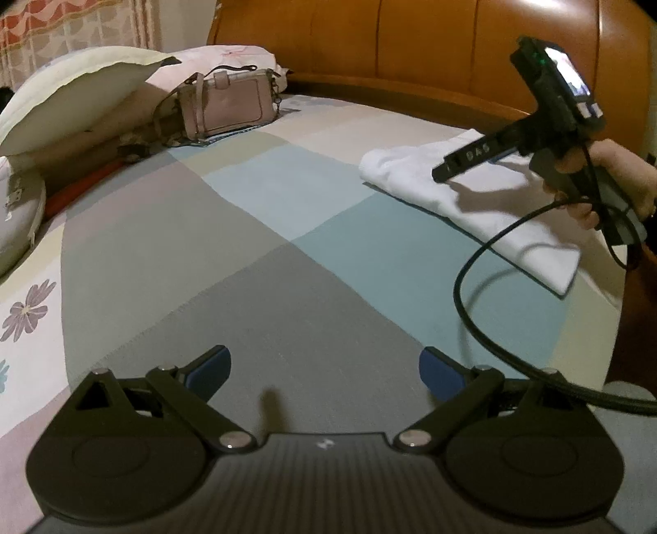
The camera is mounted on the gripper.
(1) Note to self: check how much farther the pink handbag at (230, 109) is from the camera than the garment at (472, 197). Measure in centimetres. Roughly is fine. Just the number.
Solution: 28
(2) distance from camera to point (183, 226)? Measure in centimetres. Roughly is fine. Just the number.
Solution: 33
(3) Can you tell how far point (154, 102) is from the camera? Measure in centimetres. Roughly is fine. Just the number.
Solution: 56
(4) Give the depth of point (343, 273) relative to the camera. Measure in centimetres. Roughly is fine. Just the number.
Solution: 26
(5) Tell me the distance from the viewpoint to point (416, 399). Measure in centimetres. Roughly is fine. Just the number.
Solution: 18
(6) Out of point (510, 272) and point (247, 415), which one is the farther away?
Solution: point (510, 272)
